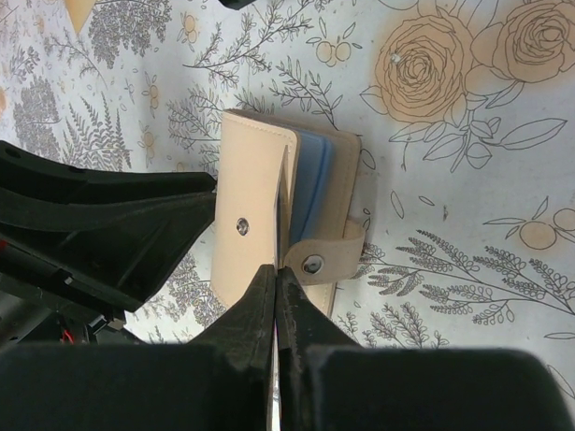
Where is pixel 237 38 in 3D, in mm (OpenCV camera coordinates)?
(-28, -98, 226)

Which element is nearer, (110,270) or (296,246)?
(296,246)

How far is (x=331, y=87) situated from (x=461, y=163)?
2.76 inches

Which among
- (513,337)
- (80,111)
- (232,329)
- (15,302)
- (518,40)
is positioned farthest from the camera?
(80,111)

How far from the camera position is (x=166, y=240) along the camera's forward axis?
9.16 inches

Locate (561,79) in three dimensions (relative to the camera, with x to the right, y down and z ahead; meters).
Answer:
(0.090, -0.045, 0.134)

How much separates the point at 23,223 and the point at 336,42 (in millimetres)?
163

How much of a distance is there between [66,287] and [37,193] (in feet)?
0.179

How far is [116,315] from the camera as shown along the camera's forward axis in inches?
8.92

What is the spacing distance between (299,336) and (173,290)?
0.271 metres

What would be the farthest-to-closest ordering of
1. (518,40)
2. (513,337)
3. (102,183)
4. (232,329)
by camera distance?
(102,183)
(513,337)
(518,40)
(232,329)

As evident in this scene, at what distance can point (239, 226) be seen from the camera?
19.6cm

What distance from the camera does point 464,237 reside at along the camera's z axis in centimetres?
16.6

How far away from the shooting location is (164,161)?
0.983ft

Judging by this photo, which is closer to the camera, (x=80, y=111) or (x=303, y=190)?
(x=303, y=190)

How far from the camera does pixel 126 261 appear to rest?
0.733 ft

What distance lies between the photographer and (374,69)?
17.7cm

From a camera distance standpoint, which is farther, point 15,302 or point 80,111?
point 80,111

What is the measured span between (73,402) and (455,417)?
0.029 m

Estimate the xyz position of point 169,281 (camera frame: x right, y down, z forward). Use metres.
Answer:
(-0.098, 0.055, 0.332)

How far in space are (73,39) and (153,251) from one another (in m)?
0.245

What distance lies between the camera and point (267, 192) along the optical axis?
0.181m

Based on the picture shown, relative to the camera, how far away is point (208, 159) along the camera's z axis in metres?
0.265
